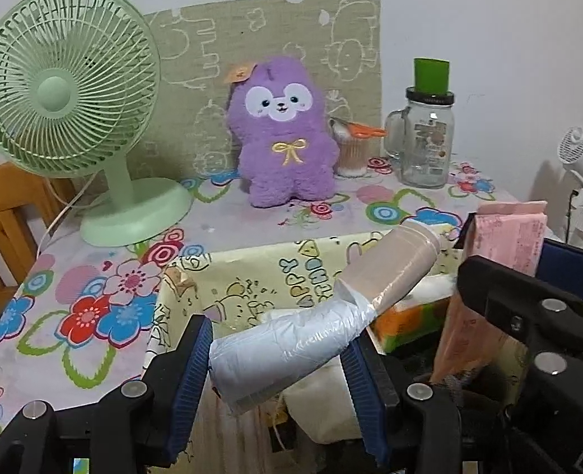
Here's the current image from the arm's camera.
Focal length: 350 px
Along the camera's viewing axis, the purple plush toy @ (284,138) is 43.3 cm out.
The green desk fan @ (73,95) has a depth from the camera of 26.4 cm.
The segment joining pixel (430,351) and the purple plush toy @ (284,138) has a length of 31.9 cm.
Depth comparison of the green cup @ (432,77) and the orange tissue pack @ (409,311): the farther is the green cup.
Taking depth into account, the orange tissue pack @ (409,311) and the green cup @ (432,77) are 35.8 cm apart.
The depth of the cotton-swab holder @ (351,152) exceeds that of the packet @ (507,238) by 39.0 cm.
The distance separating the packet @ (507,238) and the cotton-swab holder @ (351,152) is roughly 41.1 cm.
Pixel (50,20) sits 22.1 cm from the camera.
